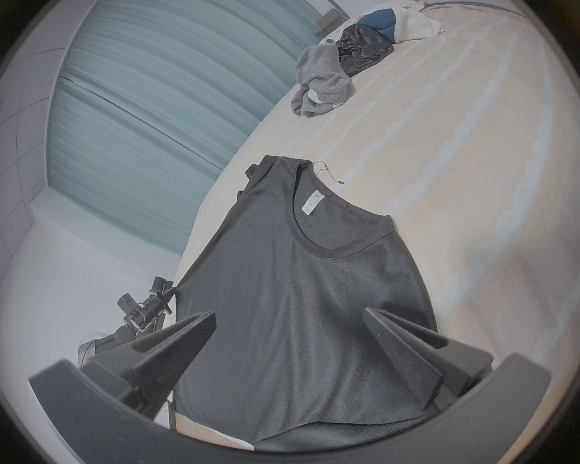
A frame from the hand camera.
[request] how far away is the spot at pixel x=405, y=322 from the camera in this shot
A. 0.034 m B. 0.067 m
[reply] B
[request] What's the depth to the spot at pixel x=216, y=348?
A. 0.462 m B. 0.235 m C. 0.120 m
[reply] B
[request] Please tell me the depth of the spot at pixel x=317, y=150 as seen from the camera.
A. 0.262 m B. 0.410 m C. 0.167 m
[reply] A
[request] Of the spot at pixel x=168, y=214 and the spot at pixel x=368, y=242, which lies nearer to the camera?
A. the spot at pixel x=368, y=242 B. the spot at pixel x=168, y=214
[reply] A
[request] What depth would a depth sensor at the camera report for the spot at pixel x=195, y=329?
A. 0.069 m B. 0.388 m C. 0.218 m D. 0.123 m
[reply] A
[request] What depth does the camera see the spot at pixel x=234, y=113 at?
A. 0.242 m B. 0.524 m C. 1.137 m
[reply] C
